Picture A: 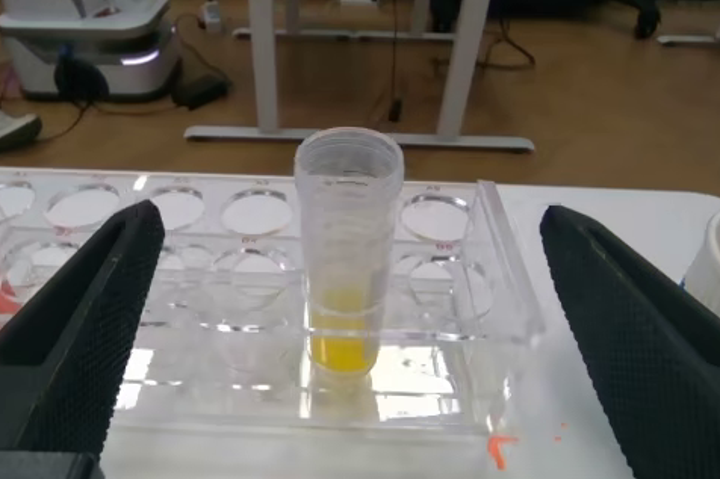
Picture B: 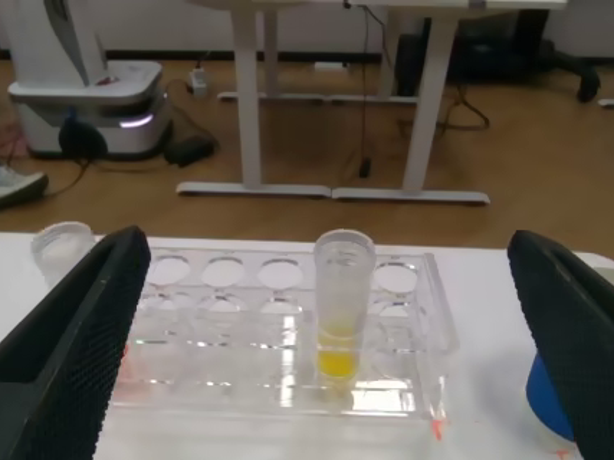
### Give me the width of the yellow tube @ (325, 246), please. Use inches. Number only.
1.0

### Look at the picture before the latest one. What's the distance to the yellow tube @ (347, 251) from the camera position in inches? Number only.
5.7

